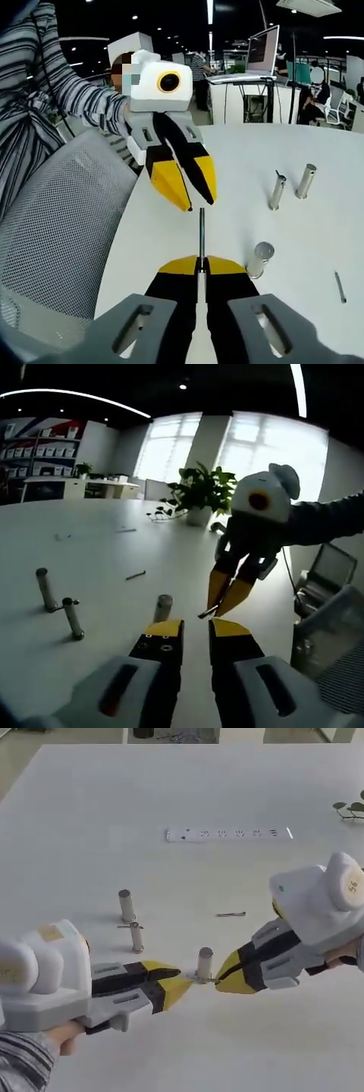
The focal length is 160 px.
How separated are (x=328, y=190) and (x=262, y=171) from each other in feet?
0.506

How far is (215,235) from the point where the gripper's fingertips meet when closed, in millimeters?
96

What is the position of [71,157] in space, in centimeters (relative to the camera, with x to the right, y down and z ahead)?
(-20.7, -4.6, 24.1)

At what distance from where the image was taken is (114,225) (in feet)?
0.911

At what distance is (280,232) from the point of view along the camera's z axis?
7.50 inches

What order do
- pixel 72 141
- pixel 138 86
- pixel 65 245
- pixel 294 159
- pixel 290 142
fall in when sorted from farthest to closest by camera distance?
pixel 290 142
pixel 294 159
pixel 72 141
pixel 65 245
pixel 138 86

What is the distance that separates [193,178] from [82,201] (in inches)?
8.12

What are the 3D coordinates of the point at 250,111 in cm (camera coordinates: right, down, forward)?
(106.8, -113.5, 218.4)

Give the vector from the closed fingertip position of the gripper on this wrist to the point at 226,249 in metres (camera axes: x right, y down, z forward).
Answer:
(0.044, 0.026, 0.068)

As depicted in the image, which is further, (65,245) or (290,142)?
(290,142)

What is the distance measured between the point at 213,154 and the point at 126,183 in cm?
21.4

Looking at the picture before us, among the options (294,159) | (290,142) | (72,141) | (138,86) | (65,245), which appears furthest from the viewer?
(290,142)

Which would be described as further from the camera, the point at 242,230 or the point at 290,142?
the point at 290,142

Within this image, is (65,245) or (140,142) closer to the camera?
(140,142)

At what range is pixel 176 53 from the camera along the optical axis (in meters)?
3.676

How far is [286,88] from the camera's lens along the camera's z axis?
1.368 m

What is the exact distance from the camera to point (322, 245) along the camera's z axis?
0.150m

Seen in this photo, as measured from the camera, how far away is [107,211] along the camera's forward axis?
0.900ft

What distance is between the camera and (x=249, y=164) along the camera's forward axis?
1.064 feet

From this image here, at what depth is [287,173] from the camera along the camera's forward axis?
280 mm

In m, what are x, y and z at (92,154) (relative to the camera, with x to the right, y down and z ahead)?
(-0.182, -0.054, 0.282)

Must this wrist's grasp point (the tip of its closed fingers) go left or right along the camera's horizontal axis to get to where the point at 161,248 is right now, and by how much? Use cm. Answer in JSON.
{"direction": "left", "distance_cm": 4.3}

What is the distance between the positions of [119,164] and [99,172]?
0.056 metres

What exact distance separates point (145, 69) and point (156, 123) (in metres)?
0.068

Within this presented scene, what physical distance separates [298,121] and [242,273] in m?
2.372

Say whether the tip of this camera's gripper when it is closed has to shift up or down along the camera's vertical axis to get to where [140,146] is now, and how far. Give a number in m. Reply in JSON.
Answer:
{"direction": "up", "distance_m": 0.097}

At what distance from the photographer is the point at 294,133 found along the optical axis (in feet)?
1.385
